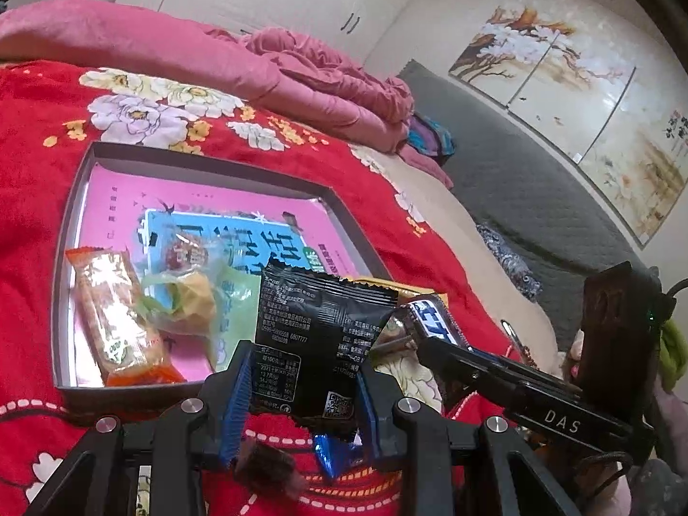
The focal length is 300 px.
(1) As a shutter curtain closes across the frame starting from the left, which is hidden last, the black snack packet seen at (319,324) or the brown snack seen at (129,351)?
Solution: the black snack packet
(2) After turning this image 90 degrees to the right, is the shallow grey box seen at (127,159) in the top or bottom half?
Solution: top
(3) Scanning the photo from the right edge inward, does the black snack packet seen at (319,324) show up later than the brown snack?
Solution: no
